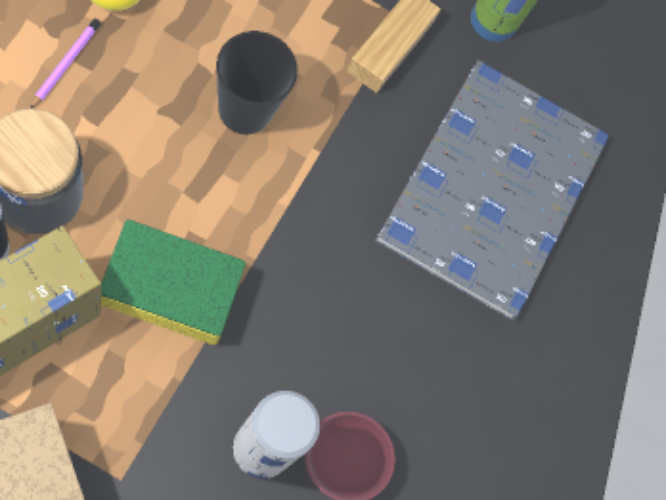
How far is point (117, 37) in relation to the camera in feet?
3.47

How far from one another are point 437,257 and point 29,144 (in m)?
0.39

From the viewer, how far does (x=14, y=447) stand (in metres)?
0.84

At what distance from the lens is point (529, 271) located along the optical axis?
1055 mm

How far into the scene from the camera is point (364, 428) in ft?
3.18

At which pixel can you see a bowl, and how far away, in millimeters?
[351,458], 967 millimeters

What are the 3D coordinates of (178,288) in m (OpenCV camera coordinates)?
(-0.135, 0.033, 0.950)

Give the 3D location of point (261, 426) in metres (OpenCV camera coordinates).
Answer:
(-0.055, 0.135, 0.828)

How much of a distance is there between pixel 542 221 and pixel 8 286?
51.3 centimetres

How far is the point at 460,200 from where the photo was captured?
3.492 feet

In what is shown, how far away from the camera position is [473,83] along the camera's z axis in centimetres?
110.9

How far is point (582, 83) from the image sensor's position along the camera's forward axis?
115.0 cm

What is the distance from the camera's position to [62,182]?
899 millimetres
